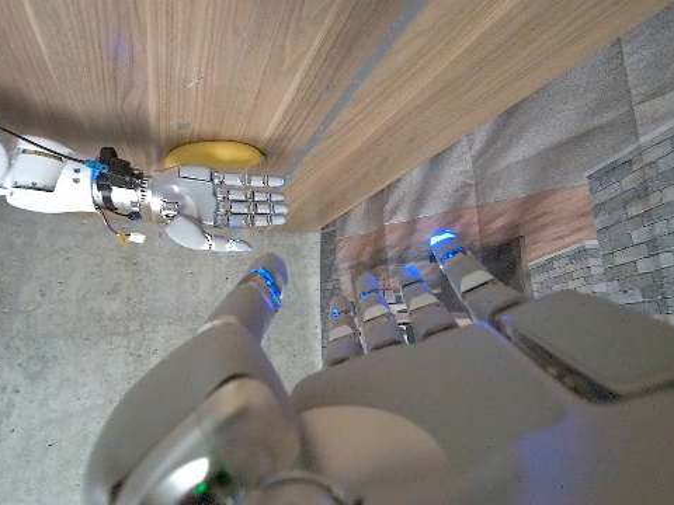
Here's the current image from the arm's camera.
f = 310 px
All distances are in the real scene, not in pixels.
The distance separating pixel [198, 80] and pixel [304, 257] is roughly 72 cm.
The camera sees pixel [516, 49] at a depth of 43 cm.
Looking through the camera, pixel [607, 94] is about 46 cm away.
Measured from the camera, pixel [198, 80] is 40 cm away.
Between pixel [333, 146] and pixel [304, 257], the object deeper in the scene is pixel [304, 257].
